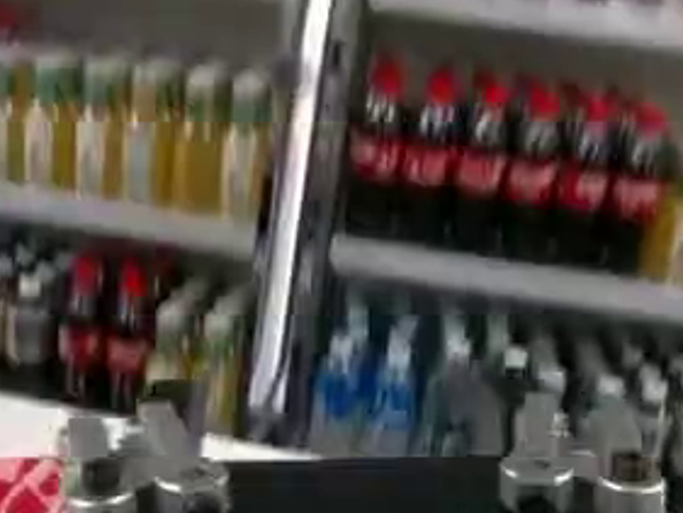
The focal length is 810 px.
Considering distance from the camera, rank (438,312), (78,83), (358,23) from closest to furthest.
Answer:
(358,23) → (78,83) → (438,312)

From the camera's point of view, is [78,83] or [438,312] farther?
[438,312]

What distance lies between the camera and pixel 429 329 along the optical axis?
1.287m

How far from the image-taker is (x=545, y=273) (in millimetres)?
1097

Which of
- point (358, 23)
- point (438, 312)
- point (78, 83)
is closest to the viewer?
point (358, 23)

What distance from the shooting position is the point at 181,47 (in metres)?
1.399

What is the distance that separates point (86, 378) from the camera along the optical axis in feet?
3.995

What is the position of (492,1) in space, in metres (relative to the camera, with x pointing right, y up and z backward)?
(0.197, 0.333, -1.042)

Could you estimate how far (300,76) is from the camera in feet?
3.234

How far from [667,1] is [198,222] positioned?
0.706m

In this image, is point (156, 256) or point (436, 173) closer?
point (436, 173)

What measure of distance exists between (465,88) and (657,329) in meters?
0.521

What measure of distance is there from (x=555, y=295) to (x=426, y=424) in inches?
10.49

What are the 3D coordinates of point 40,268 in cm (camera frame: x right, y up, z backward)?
(-48.0, -1.9, -127.0)

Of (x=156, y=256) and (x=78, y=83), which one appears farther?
(x=156, y=256)

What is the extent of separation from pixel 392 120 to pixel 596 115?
0.929 feet

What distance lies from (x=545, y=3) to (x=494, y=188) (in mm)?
253

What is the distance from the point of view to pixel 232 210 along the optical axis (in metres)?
1.142

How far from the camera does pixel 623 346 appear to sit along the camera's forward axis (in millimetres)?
1306

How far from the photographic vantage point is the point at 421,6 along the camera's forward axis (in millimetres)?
1048

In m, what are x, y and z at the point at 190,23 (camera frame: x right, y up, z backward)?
(-0.264, 0.408, -1.385)

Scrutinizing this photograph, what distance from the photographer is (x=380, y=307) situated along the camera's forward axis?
135.6 centimetres

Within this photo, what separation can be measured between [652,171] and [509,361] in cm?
32.8
